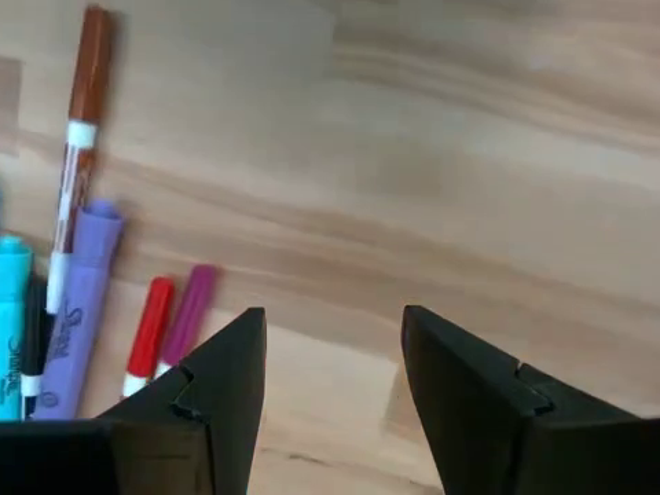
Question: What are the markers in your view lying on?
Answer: A light wooden surface

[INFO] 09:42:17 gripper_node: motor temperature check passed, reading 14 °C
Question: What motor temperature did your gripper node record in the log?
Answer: The log recorded a motor temperature of 14 °C.

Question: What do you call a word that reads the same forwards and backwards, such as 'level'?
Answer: A palindrome

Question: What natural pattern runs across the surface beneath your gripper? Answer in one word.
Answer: Grain

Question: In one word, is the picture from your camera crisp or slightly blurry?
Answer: Blurry

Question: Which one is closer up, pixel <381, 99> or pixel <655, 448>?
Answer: Pixel <655, 448> is closest.

